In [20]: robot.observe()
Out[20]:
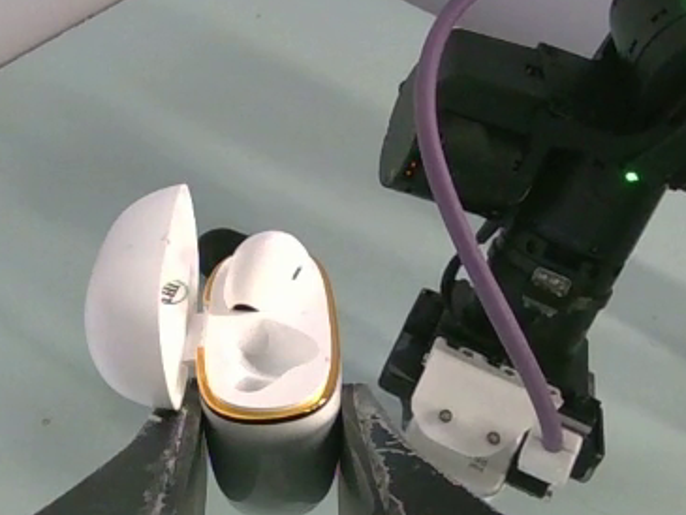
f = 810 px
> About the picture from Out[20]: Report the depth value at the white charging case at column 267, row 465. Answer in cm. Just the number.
12.5
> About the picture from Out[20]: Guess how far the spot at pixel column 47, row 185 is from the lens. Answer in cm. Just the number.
55.9
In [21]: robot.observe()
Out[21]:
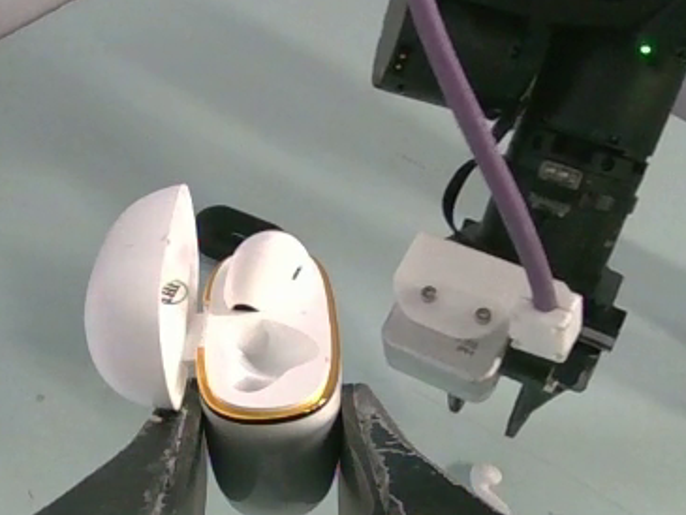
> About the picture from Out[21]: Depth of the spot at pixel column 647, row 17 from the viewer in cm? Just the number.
29.6
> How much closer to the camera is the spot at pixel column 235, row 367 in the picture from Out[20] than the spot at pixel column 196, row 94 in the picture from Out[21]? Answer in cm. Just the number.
51.2
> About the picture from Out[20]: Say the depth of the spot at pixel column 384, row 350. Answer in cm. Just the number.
52.7
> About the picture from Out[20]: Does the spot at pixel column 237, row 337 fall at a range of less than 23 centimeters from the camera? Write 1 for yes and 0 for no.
1
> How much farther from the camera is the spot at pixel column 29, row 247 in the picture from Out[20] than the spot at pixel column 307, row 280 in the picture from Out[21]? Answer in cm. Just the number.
37.8
